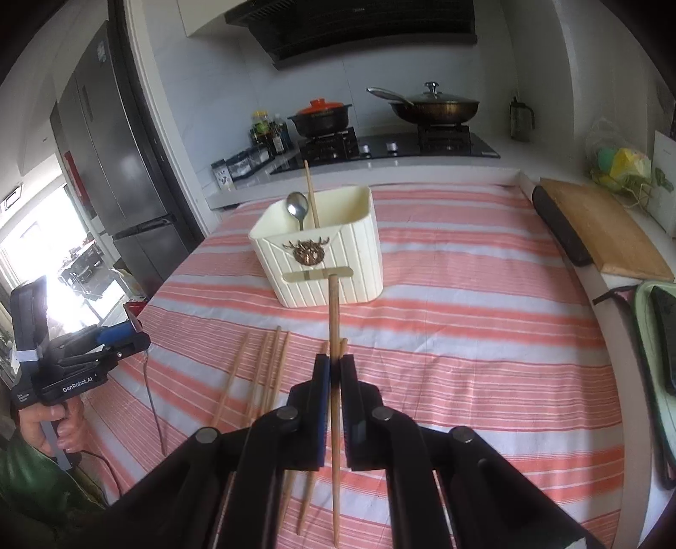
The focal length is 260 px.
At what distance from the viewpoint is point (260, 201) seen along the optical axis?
804 mm

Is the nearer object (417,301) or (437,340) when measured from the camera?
(437,340)

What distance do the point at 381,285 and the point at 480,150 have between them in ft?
2.066

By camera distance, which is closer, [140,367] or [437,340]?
[437,340]

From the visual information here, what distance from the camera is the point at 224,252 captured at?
0.592 meters

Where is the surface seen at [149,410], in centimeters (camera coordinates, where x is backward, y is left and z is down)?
(-27.8, 28.4, 20.0)

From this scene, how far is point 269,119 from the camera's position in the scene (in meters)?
1.125

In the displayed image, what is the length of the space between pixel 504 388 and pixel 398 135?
41.35 inches

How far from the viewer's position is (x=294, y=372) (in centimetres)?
29.9

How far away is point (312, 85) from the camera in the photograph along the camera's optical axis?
3.308 ft

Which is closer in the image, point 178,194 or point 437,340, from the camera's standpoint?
point 437,340

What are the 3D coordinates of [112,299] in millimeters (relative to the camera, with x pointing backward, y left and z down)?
(-2633, 3142, 285)

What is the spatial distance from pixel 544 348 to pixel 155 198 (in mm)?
1248

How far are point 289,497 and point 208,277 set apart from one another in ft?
1.513

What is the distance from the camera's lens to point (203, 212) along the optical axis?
871 mm

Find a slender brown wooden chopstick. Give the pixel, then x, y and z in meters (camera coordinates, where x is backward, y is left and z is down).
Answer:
(334, 321), at (-0.136, 0.002, 0.025)

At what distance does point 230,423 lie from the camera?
0.254 metres

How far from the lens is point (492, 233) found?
42.3 centimetres
